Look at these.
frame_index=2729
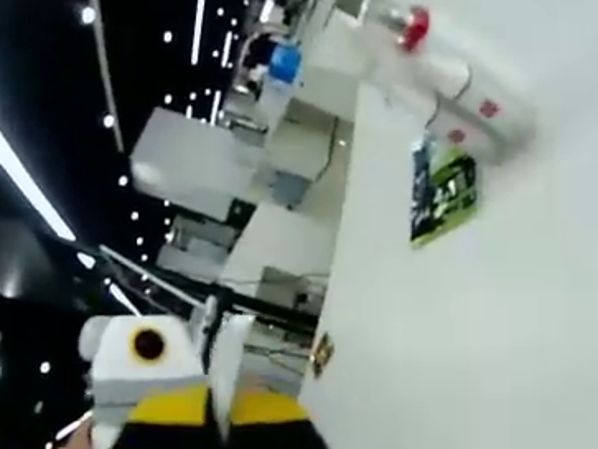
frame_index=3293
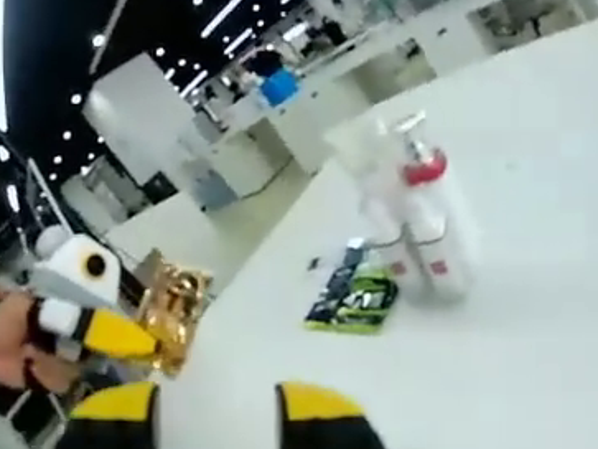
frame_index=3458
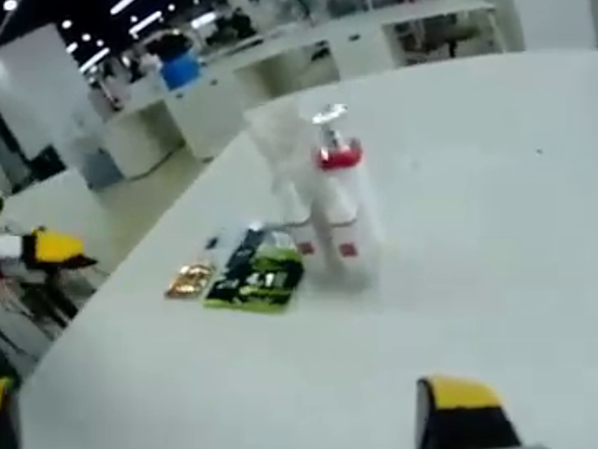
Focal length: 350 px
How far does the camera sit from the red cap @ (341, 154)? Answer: 29.8 cm.
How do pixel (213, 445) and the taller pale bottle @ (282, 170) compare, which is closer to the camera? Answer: Pixel (213, 445).
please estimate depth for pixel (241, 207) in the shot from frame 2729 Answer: 486.0 cm.
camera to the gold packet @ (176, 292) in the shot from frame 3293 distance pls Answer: 18.5 cm.
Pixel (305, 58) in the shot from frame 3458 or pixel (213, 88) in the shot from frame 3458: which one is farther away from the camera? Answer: Pixel (305, 58) in the shot from frame 3458.
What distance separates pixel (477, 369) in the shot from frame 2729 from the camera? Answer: 22.2 cm.
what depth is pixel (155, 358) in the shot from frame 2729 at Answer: 19.5 cm.
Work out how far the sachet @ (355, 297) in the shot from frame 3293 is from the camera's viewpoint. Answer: 39.7 cm.
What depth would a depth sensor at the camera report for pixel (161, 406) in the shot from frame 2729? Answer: 8.2 cm.
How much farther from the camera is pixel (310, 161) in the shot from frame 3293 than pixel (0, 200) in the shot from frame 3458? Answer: 286.9 cm.
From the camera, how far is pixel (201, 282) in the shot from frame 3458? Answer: 43.3 cm.
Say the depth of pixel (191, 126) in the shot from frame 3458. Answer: 287.8 cm.
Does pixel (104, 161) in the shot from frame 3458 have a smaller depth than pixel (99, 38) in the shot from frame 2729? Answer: No.
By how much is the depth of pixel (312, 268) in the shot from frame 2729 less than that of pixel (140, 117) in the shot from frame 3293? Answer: 201.6 cm.
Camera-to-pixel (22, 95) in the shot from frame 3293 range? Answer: 284.8 cm.
